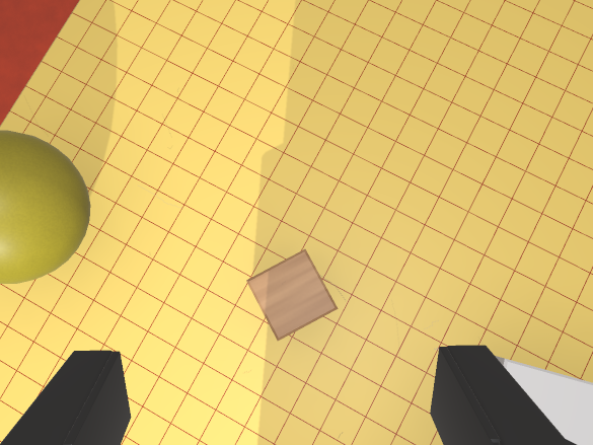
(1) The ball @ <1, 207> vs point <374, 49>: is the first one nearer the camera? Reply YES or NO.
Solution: YES
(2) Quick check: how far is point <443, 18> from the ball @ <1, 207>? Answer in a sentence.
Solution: The 3D distance between point <443, 18> and the ball @ <1, 207> comes to 193 mm.
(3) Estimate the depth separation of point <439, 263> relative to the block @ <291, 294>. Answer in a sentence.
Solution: From the viewpoint, point <439, 263> is farther than the block @ <291, 294> by approximately 27 mm.
